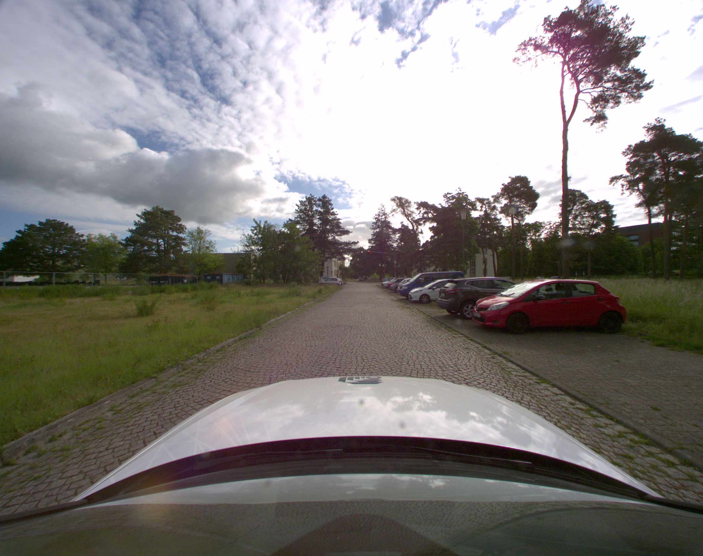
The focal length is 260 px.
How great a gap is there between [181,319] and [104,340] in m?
3.69

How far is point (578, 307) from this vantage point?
726 cm

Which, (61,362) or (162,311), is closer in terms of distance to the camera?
(61,362)

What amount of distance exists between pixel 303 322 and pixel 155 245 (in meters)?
70.9

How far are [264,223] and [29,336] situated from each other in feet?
118

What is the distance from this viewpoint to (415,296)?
16511 millimetres

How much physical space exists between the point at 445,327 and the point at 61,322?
13.1 m

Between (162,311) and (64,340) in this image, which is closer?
(64,340)

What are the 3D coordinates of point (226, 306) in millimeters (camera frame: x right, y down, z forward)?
(-6702, 1523, 13518)

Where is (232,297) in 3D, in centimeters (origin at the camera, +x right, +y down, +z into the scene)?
(-859, 144, 1827)

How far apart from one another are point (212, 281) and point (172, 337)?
25.2 m

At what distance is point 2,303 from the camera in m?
14.8

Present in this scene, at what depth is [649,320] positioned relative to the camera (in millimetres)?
7663

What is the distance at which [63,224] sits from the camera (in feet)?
228

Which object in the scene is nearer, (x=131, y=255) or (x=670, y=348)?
(x=670, y=348)

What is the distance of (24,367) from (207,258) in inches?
2780

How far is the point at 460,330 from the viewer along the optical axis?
8.01m

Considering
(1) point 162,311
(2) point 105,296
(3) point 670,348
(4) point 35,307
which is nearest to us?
(3) point 670,348

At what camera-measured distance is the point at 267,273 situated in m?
38.3

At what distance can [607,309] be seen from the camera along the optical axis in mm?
7219

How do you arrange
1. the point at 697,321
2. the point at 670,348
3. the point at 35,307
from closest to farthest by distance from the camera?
the point at 670,348
the point at 697,321
the point at 35,307

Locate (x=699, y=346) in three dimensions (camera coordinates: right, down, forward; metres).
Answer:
(7.18, 1.44, 5.51)

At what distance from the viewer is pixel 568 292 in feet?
28.4
